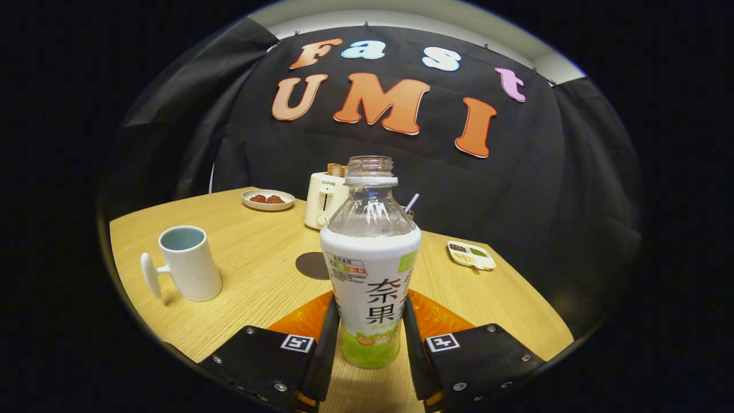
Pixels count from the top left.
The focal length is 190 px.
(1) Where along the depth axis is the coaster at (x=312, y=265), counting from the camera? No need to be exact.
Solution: 11 inches
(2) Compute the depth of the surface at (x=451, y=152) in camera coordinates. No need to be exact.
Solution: 23 inches
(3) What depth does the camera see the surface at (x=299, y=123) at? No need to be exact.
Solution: 26 inches
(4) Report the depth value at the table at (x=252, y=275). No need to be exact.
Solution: 9 inches
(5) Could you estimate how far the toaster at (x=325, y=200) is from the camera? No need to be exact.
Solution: 16 inches
